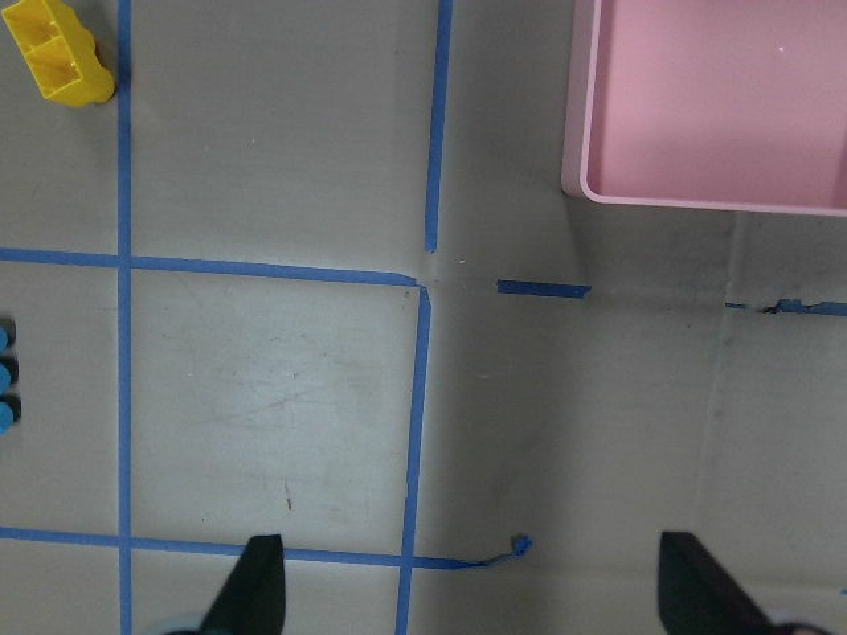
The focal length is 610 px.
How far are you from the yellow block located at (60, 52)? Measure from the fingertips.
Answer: 446 mm.
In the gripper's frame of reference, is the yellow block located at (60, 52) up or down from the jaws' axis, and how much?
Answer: Up 212 mm.
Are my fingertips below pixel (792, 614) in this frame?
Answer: No.
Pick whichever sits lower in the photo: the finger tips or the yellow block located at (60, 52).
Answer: The finger tips.
